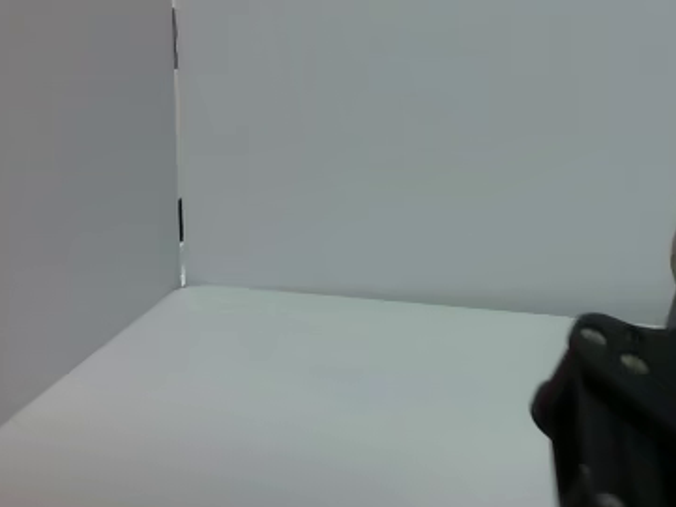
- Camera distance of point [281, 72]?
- 85.2 centimeters
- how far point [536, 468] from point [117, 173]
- 35.5 centimeters
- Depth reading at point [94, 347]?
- 77.2 centimeters
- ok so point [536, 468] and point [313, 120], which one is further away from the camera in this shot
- point [313, 120]
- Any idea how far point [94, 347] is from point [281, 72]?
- 24.7 centimeters
